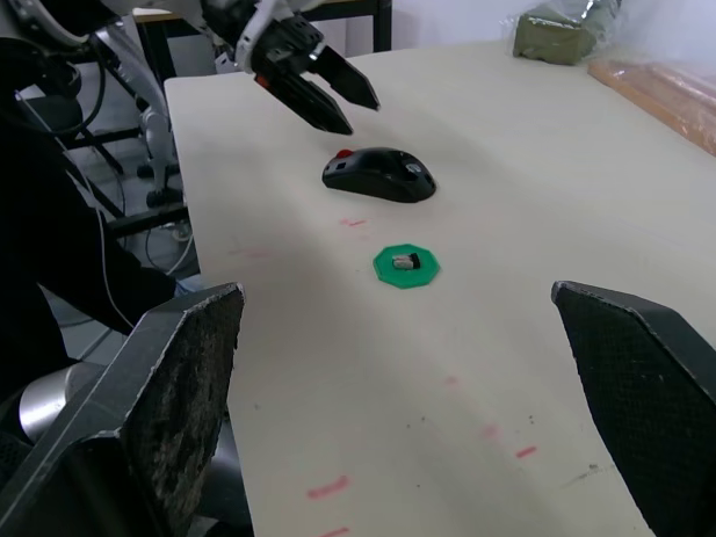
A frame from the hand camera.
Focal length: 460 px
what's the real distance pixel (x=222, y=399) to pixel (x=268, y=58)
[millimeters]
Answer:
344 mm
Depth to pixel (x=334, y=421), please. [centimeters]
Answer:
23.6 cm
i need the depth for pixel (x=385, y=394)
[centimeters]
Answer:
24.8 cm
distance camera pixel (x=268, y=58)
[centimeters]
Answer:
36.4 cm
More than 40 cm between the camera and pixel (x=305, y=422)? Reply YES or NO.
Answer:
NO
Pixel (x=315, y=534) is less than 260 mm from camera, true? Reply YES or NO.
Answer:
YES
